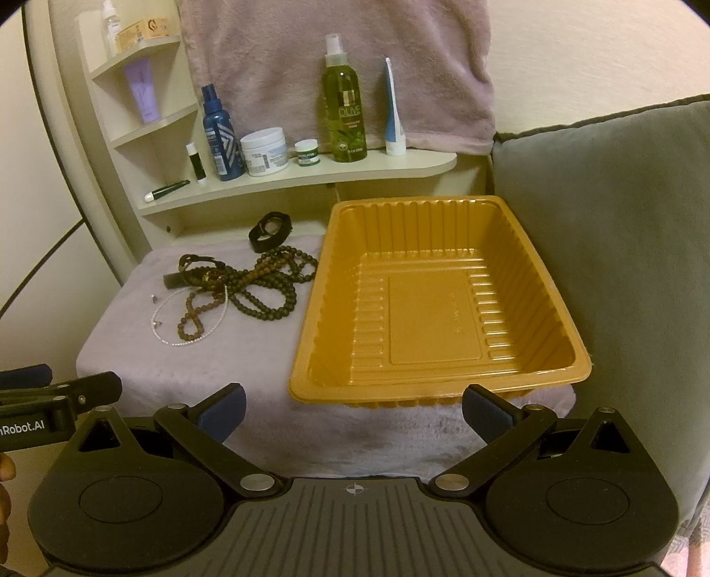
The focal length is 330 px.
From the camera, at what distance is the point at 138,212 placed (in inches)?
17.41

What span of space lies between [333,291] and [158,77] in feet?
1.508

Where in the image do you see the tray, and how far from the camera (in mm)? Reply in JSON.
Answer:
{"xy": [306, 355], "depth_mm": 228}

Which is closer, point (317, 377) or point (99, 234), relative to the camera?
point (317, 377)

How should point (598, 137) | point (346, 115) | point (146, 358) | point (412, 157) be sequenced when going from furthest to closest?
point (412, 157), point (346, 115), point (146, 358), point (598, 137)

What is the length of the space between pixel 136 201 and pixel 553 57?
690mm

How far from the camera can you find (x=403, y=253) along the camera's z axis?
1.311 ft

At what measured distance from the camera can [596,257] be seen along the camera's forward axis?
22.1 centimetres

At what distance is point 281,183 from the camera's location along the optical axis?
0.402 metres

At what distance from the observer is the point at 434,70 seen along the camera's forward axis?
336 mm

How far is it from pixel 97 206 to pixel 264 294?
1.510ft

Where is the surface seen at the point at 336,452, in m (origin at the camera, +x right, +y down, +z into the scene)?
(-0.016, 0.142, 0.299)

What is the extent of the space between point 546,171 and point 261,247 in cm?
36.9

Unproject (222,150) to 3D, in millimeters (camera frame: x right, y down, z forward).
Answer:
(-184, -219, 401)

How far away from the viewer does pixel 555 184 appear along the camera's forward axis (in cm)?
26.0

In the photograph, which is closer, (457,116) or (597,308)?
(597,308)

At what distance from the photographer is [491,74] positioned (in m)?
0.360

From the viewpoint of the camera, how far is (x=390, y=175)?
0.382 meters
